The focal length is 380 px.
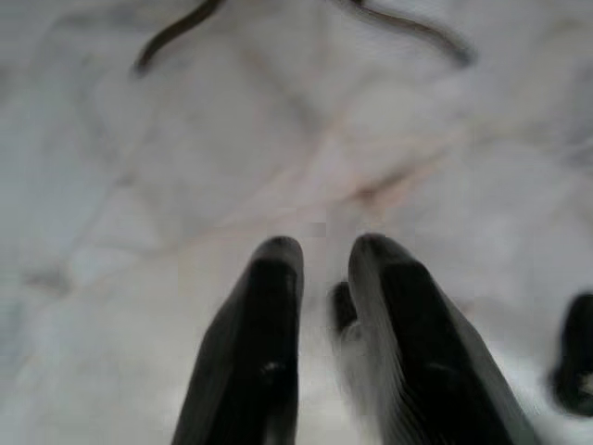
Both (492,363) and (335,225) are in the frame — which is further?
(335,225)

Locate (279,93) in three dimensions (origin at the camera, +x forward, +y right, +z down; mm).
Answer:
(734, -42, -254)

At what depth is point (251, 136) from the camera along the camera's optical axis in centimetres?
72.5

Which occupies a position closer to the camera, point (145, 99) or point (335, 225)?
point (335, 225)

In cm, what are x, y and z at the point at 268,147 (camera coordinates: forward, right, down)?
(71.6, -6.2, -14.4)

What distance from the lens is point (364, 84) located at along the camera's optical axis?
713 mm

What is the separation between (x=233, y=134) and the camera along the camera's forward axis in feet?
2.393

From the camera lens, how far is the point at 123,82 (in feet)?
2.454

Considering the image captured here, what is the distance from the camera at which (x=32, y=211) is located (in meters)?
0.738

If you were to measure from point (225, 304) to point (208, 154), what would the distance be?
689 millimetres

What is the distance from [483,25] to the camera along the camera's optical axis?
2.436 ft

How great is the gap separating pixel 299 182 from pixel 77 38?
551mm

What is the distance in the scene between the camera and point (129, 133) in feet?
2.422

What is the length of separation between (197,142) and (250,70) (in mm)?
176

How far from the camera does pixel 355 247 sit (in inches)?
3.95

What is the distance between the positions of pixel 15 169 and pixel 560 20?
111.6 cm

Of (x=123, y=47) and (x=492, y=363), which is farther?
(x=123, y=47)
